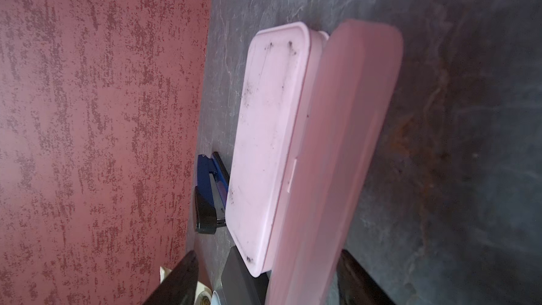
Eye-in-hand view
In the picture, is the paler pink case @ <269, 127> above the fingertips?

Yes.

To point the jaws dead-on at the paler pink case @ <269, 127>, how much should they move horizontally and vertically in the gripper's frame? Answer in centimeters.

Shift 0.3 cm right and 2.8 cm up.

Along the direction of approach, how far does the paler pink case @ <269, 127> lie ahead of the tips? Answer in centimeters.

Estimated 9.0 cm.

